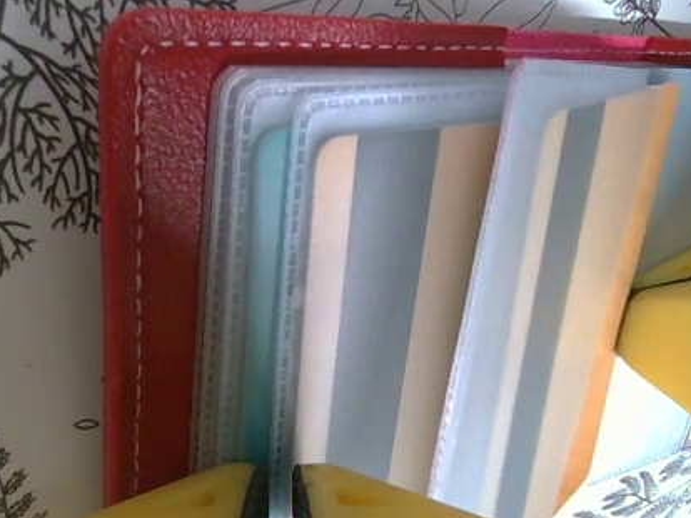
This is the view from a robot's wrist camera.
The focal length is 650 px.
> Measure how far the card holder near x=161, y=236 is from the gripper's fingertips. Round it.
Looks like 4 cm.
